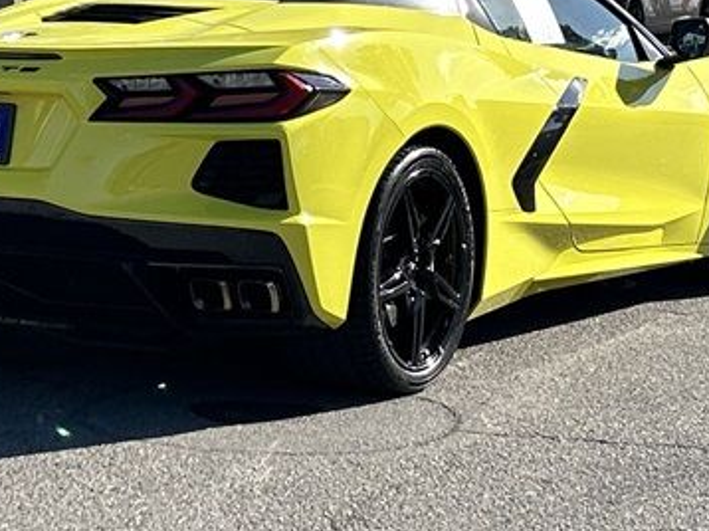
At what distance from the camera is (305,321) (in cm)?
475

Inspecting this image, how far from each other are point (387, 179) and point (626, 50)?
2.02m

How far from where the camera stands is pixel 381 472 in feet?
14.9

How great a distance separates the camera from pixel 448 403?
5.28 metres

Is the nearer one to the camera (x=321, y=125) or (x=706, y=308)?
(x=321, y=125)

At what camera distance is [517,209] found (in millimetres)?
5702

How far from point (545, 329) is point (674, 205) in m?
0.75

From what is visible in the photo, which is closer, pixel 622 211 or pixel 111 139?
pixel 111 139

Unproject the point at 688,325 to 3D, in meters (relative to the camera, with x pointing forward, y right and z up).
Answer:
(6.58, 1.26, -0.23)

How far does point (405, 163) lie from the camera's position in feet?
16.5

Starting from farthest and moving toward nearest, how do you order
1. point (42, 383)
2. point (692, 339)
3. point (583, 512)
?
point (692, 339)
point (42, 383)
point (583, 512)

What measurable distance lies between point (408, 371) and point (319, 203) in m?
0.80

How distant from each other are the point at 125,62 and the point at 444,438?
1389 millimetres

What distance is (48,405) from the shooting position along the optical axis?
5070 millimetres

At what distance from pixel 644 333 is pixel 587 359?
54 cm

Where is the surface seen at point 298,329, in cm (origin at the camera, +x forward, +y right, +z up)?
(479, -16, -18)

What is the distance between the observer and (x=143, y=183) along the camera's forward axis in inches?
182

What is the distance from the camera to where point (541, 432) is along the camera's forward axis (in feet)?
16.4

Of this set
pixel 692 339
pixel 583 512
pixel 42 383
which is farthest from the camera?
pixel 692 339

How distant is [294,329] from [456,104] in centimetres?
96

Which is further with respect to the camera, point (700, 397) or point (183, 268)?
point (700, 397)

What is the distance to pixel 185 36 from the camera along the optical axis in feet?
15.8

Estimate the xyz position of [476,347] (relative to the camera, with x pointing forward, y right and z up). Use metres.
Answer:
(6.08, 0.43, -0.29)
